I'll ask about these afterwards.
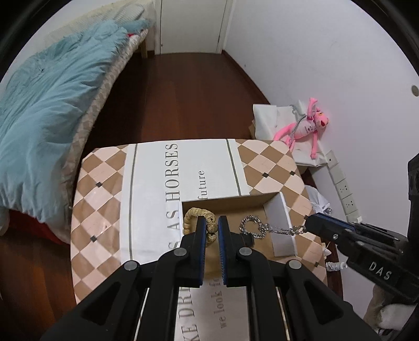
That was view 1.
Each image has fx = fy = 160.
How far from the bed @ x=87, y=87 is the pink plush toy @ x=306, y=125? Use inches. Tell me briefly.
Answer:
Looks like 39.9 inches.
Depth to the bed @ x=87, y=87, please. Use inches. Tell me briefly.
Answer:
The depth is 14.1 inches.
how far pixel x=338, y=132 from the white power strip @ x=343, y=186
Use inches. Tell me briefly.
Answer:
It's about 11.2 inches.
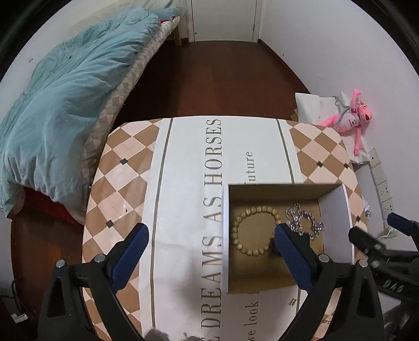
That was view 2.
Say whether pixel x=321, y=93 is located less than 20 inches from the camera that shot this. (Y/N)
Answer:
N
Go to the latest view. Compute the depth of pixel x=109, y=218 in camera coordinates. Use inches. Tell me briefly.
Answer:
Around 9.2 inches.
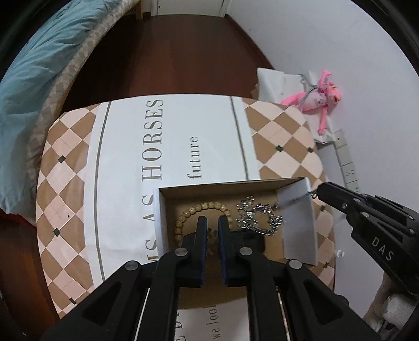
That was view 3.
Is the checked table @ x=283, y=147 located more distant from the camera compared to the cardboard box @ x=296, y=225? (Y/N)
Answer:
Y
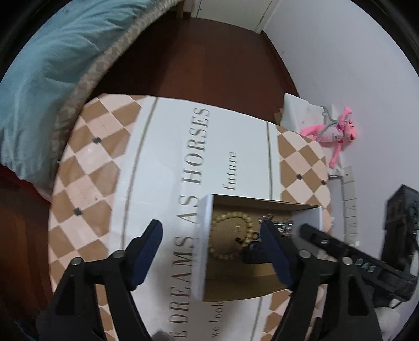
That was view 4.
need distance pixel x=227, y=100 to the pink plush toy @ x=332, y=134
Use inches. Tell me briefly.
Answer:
They're about 25.2 inches apart.
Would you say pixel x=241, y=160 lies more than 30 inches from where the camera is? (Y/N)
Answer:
N
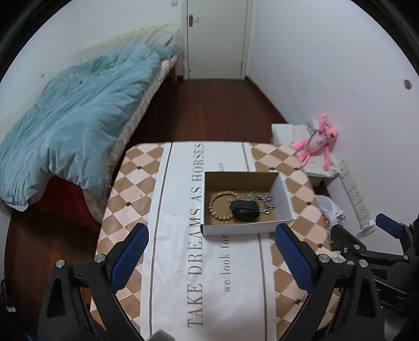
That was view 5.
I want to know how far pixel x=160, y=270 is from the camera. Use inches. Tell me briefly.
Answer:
Depth: 10.9 inches.
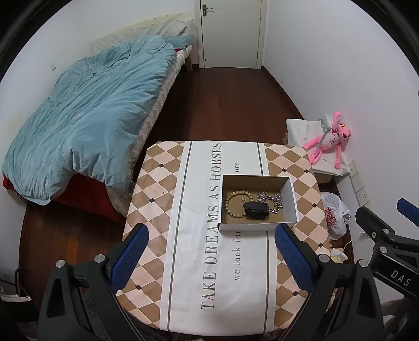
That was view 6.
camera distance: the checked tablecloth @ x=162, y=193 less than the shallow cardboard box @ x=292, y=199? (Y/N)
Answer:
N
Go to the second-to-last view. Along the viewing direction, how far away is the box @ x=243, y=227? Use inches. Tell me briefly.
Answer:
Close to 11.4 inches.
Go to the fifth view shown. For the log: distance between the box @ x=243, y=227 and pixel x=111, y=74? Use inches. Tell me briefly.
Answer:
They're about 52.3 inches apart.
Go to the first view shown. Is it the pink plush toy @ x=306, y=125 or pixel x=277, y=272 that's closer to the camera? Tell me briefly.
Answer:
Pixel x=277, y=272 is closer to the camera.
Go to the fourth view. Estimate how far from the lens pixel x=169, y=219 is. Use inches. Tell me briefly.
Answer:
8.6 inches, roughly.
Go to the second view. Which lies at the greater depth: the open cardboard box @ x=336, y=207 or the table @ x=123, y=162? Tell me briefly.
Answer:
My answer is the table.
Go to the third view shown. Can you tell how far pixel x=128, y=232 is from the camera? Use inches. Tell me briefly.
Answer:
It's roughly 7.3 inches from the lens.
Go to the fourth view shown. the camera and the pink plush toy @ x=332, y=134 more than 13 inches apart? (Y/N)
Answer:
Y
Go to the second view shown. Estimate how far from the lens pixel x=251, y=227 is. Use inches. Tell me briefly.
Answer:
It's about 8.9 inches away.
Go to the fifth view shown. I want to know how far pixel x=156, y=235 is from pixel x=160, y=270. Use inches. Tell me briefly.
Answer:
roughly 3.1 inches
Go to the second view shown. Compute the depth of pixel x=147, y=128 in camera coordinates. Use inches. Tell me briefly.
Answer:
I'd say 12.3 inches.
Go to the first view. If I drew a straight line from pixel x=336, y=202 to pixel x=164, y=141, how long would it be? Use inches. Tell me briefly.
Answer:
Roughly 35.4 inches in a straight line.
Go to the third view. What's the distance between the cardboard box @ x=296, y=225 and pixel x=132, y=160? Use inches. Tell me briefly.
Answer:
approx 9.9 inches
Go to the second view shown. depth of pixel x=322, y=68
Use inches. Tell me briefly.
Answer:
27.7 inches or so.
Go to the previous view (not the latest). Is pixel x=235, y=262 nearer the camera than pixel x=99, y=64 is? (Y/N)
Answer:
Y
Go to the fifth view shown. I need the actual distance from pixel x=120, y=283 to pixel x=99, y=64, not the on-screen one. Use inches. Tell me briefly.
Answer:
80.2 inches or so.
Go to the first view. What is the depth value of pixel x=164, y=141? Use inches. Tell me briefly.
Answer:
Somewhere near 14.7 inches.
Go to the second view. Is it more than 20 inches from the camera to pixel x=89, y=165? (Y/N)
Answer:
N
